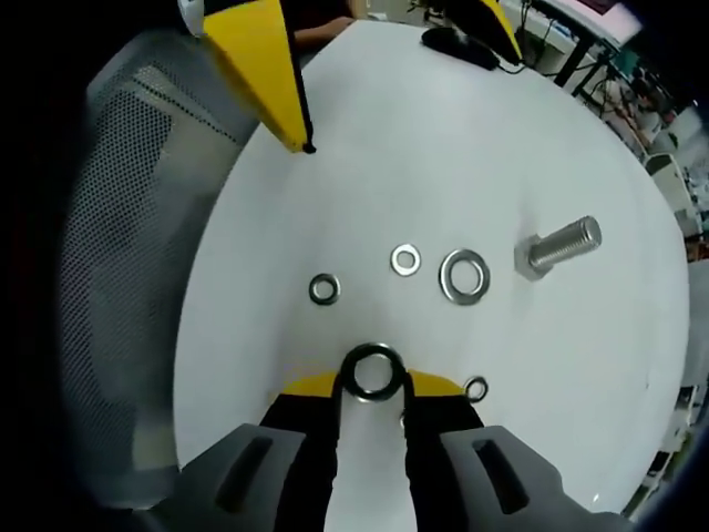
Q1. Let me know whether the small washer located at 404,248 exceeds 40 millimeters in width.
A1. No.

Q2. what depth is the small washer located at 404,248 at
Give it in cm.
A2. 14.4 centimeters.

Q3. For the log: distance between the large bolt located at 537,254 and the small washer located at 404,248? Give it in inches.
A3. 3.6 inches.

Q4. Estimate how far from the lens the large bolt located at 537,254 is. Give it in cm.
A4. 12.3 centimeters.

